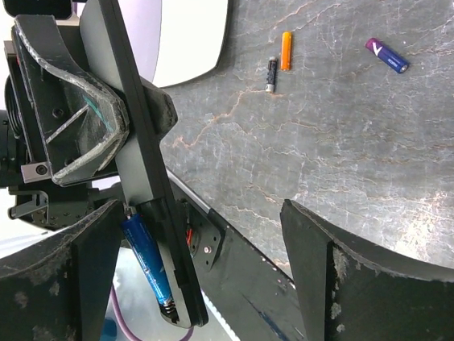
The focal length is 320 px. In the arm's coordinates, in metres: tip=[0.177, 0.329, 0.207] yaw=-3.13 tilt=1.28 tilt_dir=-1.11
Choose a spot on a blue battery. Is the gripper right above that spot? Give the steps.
Blue battery: at (144, 245)
Going straight down, the gripper lands at: (201, 207)
Error right in the picture ≈ -0.009 m
Error up in the picture ≈ -0.017 m
Picture right, in the arm's axes = (cos(yaw), sin(yaw)) = (cos(-3.13), sin(-3.13)) = (-1.000, -0.012)
Picture up, in the arm's axes = (-sin(yaw), cos(yaw)) = (0.012, -1.000)
Move = error right × picture right + error up × picture up = -0.009 × (-1.000, -0.012) + (-0.017) × (0.012, -1.000) = (0.009, 0.017) m
Target = tip + move = (0.177, 0.329) + (0.009, 0.017) = (0.186, 0.346) m
Length of the move = √(0.009² + 0.017²) = 0.019 m
Lined up (within 0.02 m)? 0.019 < 0.02, so yes
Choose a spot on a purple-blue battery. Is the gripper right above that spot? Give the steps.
Purple-blue battery: at (383, 53)
Going straight down, the gripper lands at: (201, 207)
Error right in the picture ≈ 0.010 m
Error up in the picture ≈ 0.133 m
Picture right, in the arm's axes = (cos(yaw), sin(yaw)) = (cos(-3.13), sin(-3.13)) = (-1.000, -0.012)
Picture up, in the arm's axes = (-sin(yaw), cos(yaw)) = (0.012, -1.000)
Move = error right × picture right + error up × picture up = 0.010 × (-1.000, -0.012) + 0.133 × (0.012, -1.000) = (-0.008, -0.133) m
Target = tip + move = (0.177, 0.329) + (-0.008, -0.133) = (0.169, 0.196) m
Length of the move = √((-0.008)² + (-0.133)²) = 0.133 m
Lined up (within 0.02 m)? 0.133 ≥ 0.02, so no
